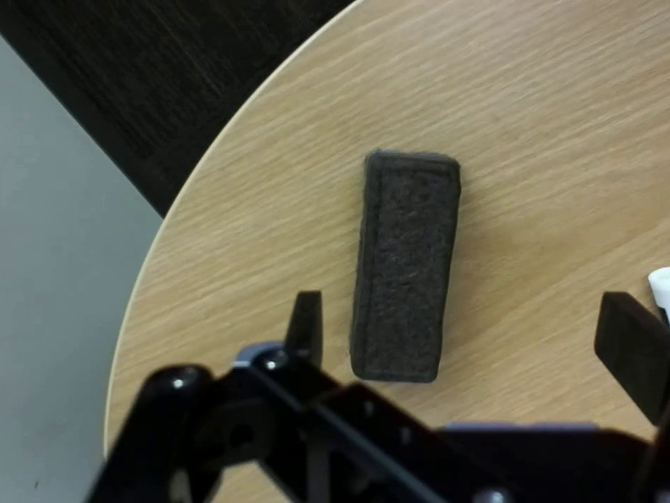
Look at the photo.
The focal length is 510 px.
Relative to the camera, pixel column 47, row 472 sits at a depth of 17.7 inches.
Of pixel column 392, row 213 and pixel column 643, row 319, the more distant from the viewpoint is pixel column 392, row 213.
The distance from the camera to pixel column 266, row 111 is 10.8 inches.
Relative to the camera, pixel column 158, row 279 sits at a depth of 11.8 inches.
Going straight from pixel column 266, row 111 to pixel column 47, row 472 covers 14.9 inches.
